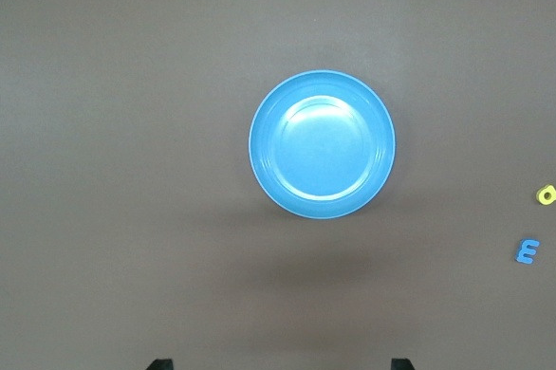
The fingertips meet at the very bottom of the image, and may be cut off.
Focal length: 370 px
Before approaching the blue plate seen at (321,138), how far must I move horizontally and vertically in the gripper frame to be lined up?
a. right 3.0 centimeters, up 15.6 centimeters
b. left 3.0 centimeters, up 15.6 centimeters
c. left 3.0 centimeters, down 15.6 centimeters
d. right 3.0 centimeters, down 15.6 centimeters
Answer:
a. right 3.0 centimeters, up 15.6 centimeters
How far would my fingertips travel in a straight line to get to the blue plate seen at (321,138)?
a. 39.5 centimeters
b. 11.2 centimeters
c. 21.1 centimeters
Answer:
a. 39.5 centimeters
